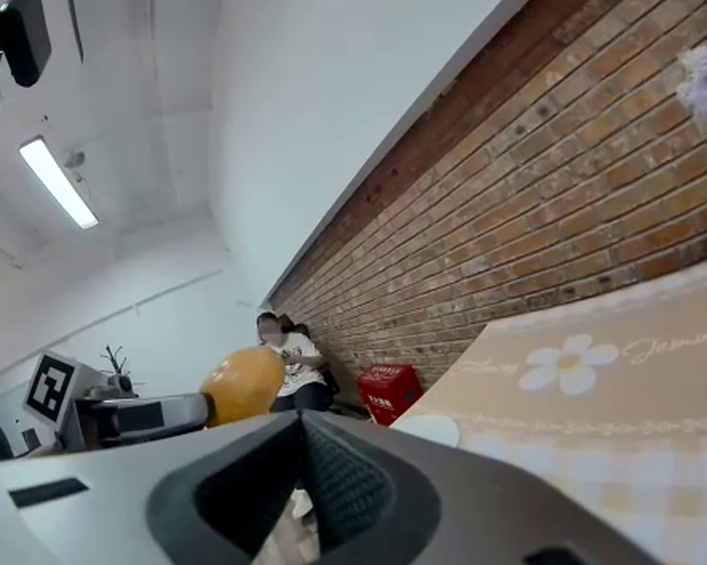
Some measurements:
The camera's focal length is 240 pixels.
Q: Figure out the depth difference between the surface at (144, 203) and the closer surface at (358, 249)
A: 0.89 meters
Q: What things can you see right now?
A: I can see a rounded orange-yellow object, a seated person, a red box, a tablecloth with a flower design, a black-and-white square marker, a brick wall and a ceiling light.
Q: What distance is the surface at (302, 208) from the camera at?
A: 1.31 meters
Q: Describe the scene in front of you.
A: The view is tilted, showing an indoor room with white walls, a brick wall on the right and a lit ceiling light at the upper left. A person sits in the background near a red box, with a rounded orange-yellow object closer to me by a device bearing a black-and-white square marker. On the right is a pale orange and white tablecloth with a flower design, and grey gripper parts fill the bottom of the view.
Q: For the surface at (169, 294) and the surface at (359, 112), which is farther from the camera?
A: The surface at (169, 294)
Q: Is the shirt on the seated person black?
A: No, the shirt is white.
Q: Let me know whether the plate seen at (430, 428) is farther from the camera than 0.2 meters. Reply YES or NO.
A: YES
